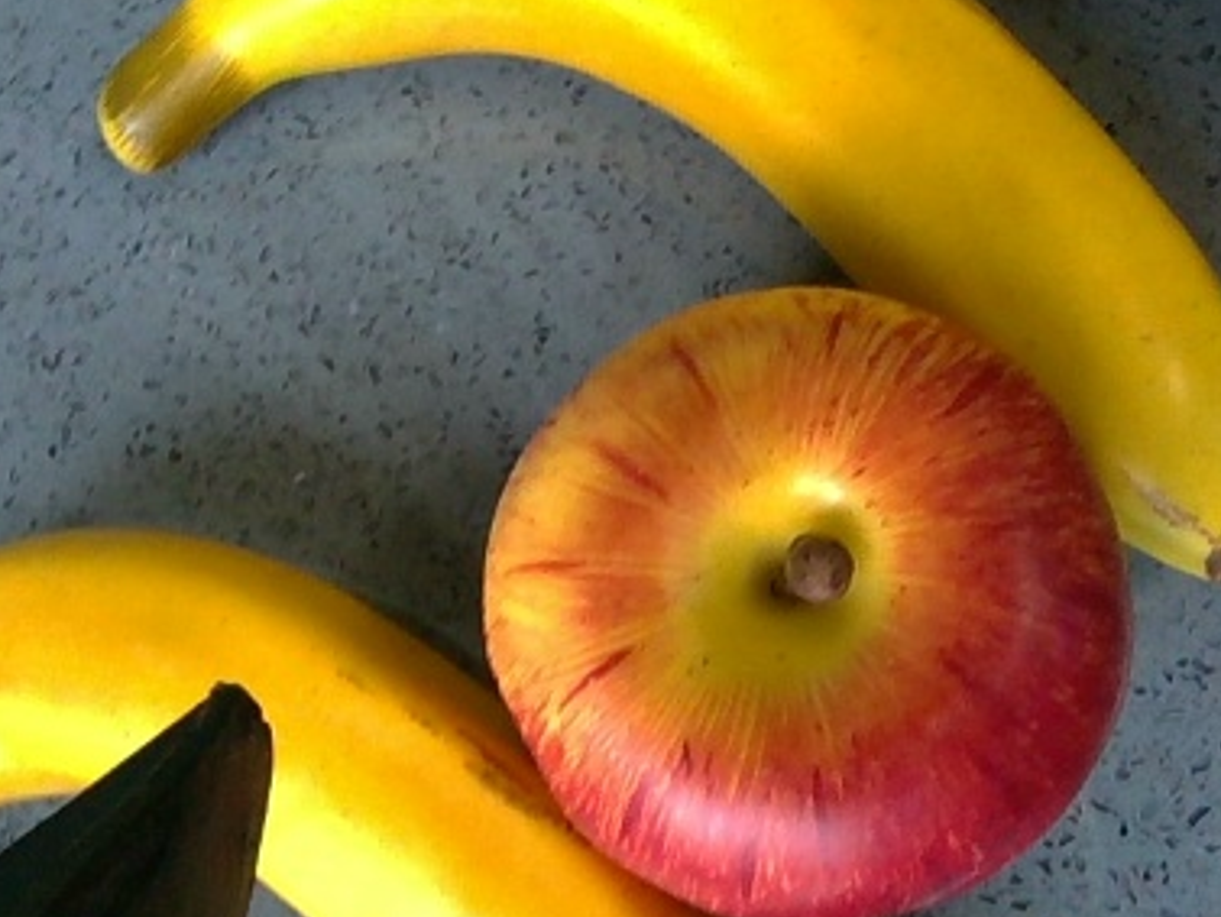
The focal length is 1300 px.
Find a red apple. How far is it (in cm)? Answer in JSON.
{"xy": [811, 604], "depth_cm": 13.6}
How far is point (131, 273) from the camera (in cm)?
23.2
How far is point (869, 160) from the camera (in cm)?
17.8
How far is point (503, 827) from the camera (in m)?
0.157
